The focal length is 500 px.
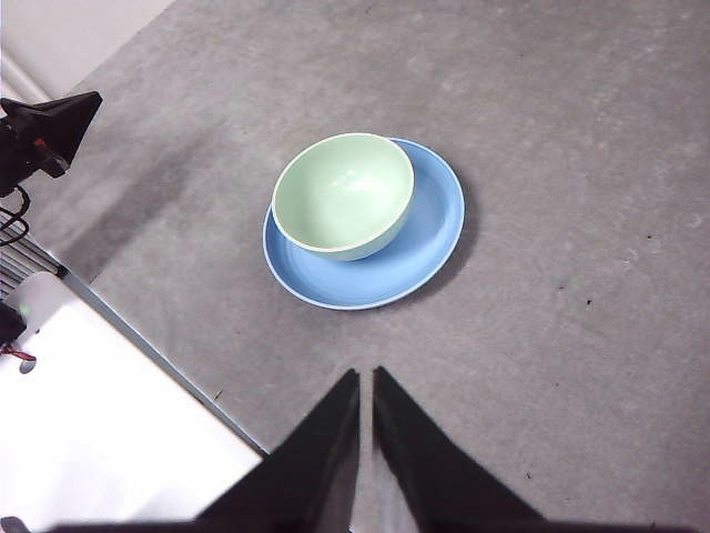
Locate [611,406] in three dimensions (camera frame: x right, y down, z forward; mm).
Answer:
(183, 105, 372)

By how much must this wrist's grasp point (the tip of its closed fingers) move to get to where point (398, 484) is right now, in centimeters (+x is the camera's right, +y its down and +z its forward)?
(0.5, 0.7, -3.9)

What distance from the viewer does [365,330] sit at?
0.450 meters

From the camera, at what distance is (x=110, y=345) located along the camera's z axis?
50.7 centimetres

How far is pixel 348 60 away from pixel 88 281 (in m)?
0.408

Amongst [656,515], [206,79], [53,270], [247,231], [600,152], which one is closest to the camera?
[656,515]

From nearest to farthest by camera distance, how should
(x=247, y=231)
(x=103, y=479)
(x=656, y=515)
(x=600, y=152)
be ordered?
(x=656, y=515) → (x=103, y=479) → (x=600, y=152) → (x=247, y=231)

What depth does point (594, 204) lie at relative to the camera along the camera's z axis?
45.6cm

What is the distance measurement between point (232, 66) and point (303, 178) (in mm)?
296

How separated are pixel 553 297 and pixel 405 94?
300mm

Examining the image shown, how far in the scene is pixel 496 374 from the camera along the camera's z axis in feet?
1.320

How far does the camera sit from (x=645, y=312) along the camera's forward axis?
400 millimetres

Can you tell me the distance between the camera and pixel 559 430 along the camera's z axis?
1.222ft

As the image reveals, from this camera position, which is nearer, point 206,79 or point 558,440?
point 558,440

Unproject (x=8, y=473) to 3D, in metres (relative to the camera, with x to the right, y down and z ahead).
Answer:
(-0.330, 0.194, 0.462)

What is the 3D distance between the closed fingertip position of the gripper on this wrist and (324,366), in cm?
32.7

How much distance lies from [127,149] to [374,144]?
1.191 ft

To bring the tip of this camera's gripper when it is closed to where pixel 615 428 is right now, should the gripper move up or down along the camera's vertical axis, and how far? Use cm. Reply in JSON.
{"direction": "down", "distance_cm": 8.9}

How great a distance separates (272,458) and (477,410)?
338 millimetres

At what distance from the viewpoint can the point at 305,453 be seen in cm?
8.2

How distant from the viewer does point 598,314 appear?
1.335ft

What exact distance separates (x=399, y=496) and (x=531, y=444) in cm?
32.5

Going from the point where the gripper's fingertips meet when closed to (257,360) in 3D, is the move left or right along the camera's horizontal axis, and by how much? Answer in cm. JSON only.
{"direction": "left", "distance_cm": 9.9}

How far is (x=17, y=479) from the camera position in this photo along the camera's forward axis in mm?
457

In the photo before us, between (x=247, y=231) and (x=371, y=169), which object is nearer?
(x=371, y=169)

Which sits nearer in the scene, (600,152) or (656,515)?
(656,515)

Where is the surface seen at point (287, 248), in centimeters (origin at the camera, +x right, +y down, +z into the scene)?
(-7.6, -1.7, 50.2)
